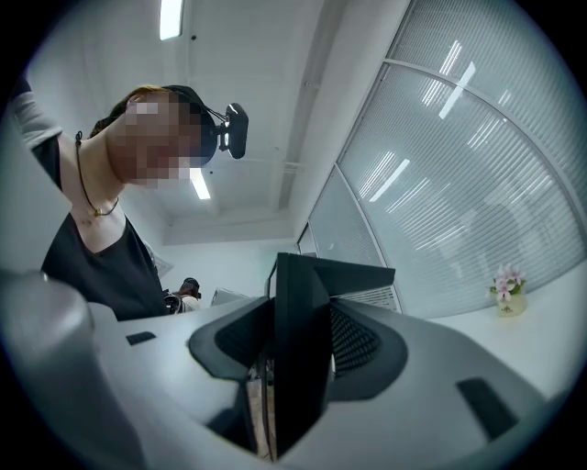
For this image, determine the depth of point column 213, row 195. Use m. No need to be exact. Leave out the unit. 2.51
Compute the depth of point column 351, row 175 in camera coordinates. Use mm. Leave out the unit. 1170
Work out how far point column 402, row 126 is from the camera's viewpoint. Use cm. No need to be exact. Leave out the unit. 62
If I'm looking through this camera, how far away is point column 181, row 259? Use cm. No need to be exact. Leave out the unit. 241
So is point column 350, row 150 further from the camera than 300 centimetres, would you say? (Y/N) N.
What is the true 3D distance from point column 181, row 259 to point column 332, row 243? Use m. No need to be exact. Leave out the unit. 2.99
